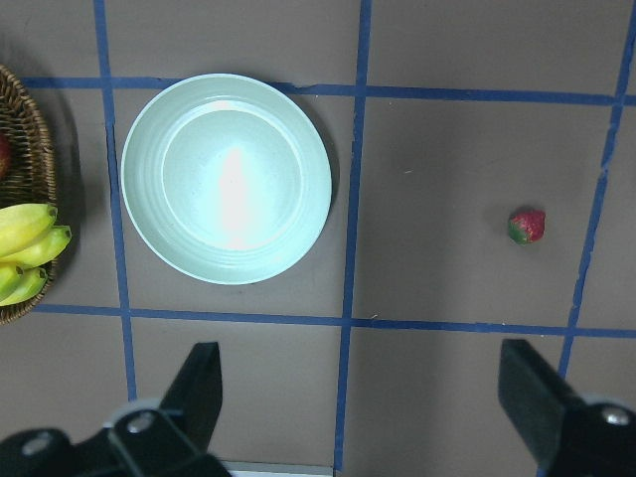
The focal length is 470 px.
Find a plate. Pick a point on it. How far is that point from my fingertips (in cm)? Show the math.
Where the fingertips would meet: pixel (359, 349), depth ≈ 15.9 cm
Plate: pixel (226, 174), depth ≈ 44.8 cm
Ahead = object depth - fingertip depth = 44.8 - 15.9 = 28.9 cm
Right of the fingertips ≈ -10.8 cm
Down from the fingertips ≈ -9.9 cm
Total distance = √(ahead² + right² + down²) = √(28.9² + (-10.8)² + (-9.9)²) = 32.4 cm
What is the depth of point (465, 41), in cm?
41.5
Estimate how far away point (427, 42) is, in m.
0.416
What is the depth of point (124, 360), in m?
0.516
